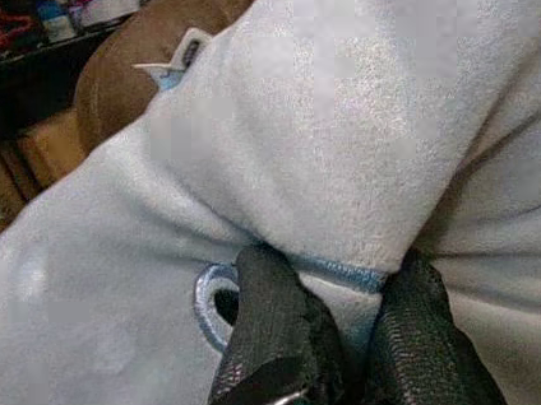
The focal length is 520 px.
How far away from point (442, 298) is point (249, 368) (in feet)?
0.095

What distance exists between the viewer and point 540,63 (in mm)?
80

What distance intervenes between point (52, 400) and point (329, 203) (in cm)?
8.6

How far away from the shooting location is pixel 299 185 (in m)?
0.083

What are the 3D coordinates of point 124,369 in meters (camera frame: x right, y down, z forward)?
(-0.032, 0.037, 0.114)

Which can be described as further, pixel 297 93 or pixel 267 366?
pixel 297 93

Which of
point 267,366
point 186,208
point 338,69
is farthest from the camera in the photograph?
point 186,208

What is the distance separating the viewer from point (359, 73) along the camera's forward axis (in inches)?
3.22

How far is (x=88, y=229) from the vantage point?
127mm

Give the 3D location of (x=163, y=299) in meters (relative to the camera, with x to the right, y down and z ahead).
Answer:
(-0.023, 0.022, 0.115)

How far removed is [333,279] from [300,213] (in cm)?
1.2

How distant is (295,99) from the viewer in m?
0.086

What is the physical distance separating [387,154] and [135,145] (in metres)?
0.070

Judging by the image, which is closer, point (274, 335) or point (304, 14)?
point (274, 335)

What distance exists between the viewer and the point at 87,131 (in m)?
0.870

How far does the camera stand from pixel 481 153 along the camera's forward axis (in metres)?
0.086

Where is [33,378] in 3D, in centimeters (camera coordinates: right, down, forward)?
(-5.6, 4.2, 12.5)

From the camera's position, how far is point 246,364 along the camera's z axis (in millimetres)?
64

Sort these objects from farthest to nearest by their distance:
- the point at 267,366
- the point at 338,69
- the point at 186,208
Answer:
the point at 186,208 > the point at 338,69 > the point at 267,366

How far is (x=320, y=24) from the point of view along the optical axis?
0.294 ft

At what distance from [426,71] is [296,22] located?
0.027 metres

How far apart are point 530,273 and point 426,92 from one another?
50 millimetres

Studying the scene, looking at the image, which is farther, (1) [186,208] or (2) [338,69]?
(1) [186,208]
